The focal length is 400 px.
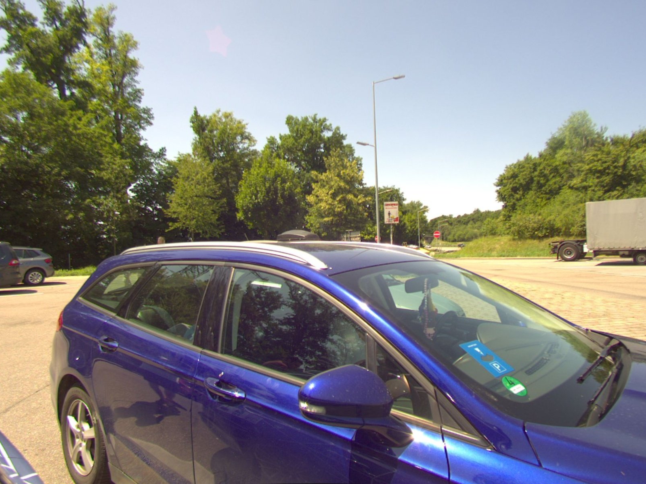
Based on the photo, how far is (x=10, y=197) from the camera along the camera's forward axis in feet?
77.5

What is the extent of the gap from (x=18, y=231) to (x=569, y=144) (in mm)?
49038

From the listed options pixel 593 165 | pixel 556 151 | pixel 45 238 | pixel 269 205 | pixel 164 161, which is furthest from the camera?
pixel 556 151

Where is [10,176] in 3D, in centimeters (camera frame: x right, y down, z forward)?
(-1913, -392, 2430)

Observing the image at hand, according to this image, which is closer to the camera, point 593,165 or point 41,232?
point 41,232

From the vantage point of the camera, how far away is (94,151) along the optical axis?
30.9 meters

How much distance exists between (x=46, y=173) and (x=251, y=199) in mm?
14842

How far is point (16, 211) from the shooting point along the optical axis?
23.2 m

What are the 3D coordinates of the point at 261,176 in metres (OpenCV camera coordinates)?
(-5.39, -5.57, 35.31)

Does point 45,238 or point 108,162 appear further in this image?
point 45,238

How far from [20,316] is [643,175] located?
4336cm

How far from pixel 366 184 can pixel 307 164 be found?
159 feet

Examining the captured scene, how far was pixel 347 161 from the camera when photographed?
2529 centimetres

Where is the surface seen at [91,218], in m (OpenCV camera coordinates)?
(-16.28, -1.59, 28.01)

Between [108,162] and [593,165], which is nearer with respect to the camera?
[108,162]

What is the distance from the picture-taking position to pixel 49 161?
92.1ft

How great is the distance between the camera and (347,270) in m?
2.53

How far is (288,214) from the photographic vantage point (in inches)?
1369

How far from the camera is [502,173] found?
4985 centimetres

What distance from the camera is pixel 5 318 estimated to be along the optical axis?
8.52 meters

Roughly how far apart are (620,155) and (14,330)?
4472 centimetres

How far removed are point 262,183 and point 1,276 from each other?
23709 mm

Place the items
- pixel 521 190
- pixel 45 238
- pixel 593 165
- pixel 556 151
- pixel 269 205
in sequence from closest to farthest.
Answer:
1. pixel 45 238
2. pixel 269 205
3. pixel 593 165
4. pixel 521 190
5. pixel 556 151
